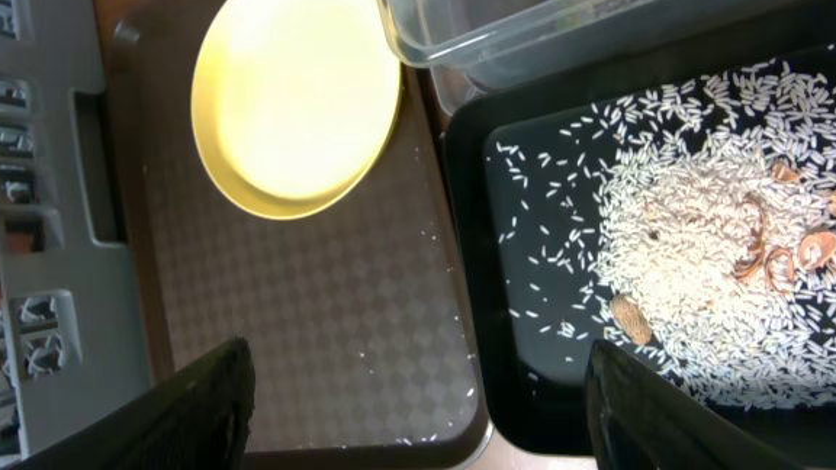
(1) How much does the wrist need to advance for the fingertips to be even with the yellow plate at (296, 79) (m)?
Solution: 0.286
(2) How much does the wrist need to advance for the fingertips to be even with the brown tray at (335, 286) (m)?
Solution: 0.209
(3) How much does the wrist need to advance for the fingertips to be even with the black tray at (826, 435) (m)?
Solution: 0.081
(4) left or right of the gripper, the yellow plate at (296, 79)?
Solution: left
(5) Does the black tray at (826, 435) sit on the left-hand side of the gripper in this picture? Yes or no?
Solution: no
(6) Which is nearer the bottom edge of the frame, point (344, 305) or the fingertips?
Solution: the fingertips
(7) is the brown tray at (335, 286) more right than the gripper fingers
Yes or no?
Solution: no
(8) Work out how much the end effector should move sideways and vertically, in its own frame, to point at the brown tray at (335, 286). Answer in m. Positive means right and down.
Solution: (-0.057, 0.119)
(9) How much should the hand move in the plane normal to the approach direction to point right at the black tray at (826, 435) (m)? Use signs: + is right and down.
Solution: (0.189, 0.114)
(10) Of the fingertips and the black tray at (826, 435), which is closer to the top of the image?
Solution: the fingertips
